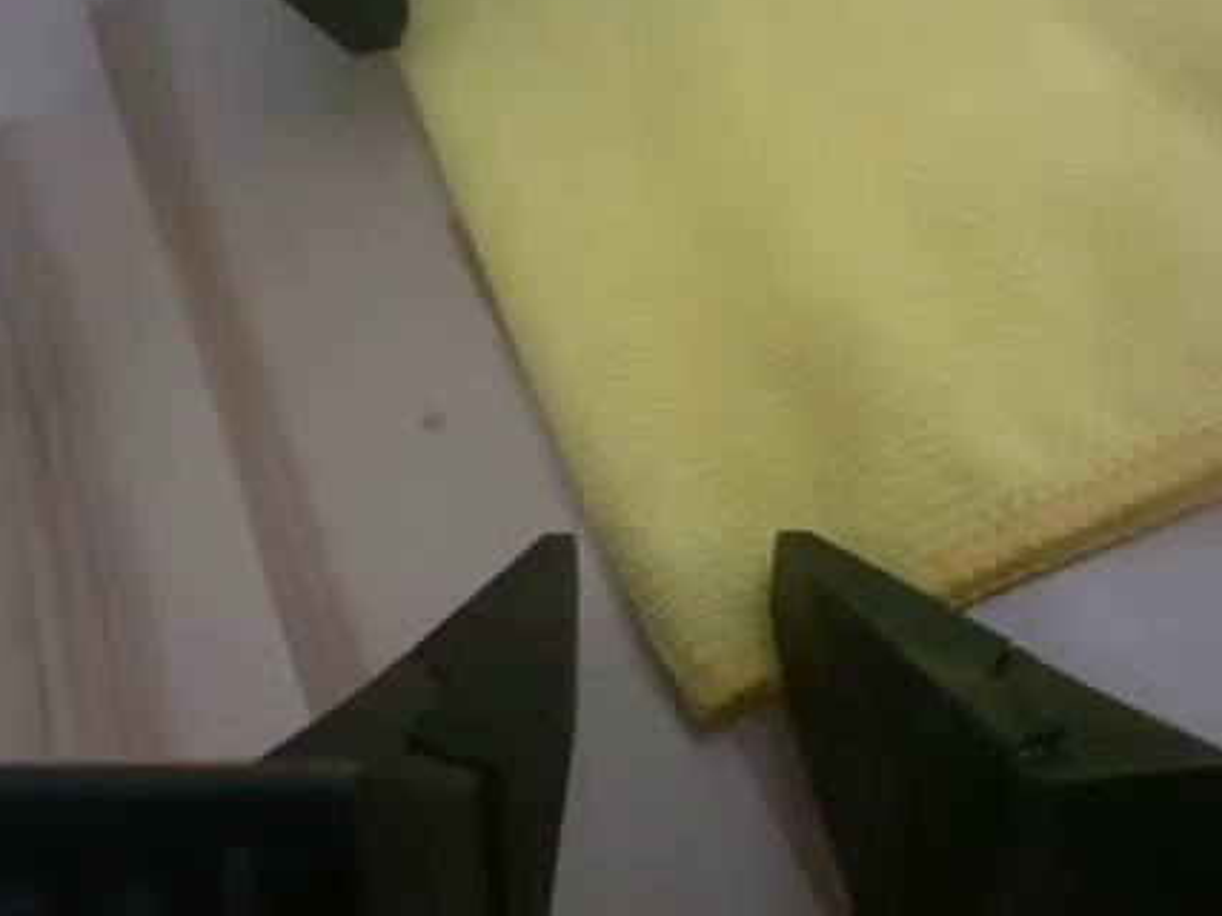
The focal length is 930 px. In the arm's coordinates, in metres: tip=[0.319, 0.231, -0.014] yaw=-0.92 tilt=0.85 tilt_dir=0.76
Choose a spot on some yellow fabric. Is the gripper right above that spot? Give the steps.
Yellow fabric: at (974, 184)
Where the gripper would land: (679, 576)
Offset right in the picture: about 0.046 m
Offset up in the picture: about 0.057 m
Picture right, in the arm's axes = (cos(yaw), sin(yaw)) = (cos(-0.92), sin(-0.92)) = (0.606, -0.796)
Picture up, in the arm's axes = (-sin(yaw), cos(yaw)) = (0.796, 0.606)
Move = offset right * picture right + offset up * picture up = 0.046 * (0.606, -0.796) + 0.057 * (0.796, 0.606) = (0.073, -0.002) m
Goal = tip + move = (0.319, 0.231) + (0.073, -0.002) = (0.392, 0.229) m
Length of the move = sqrt(0.073^2 + (-0.002)^2) = 0.073 m
Lined up (within 0.02 m)? 0.073 >= 0.02, so no
